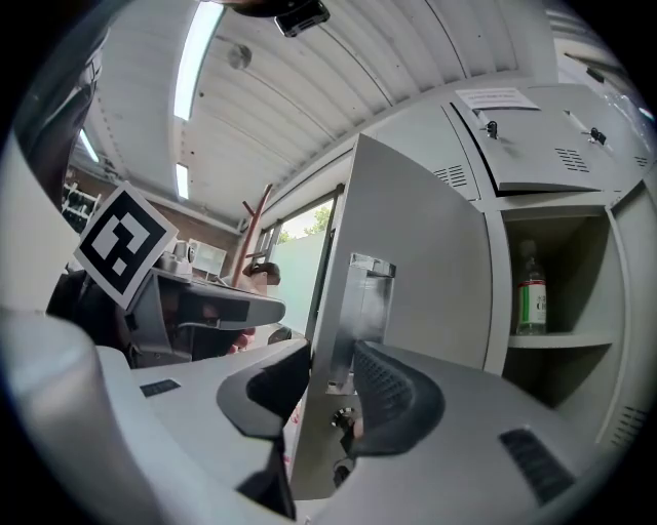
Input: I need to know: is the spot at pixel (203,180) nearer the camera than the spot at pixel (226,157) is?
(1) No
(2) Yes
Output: 1
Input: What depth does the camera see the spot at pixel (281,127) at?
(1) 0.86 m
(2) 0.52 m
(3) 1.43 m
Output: 3
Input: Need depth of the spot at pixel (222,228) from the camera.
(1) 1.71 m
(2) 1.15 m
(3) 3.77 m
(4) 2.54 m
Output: 3
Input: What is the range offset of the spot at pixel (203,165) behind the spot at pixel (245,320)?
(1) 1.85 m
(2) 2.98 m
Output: 1
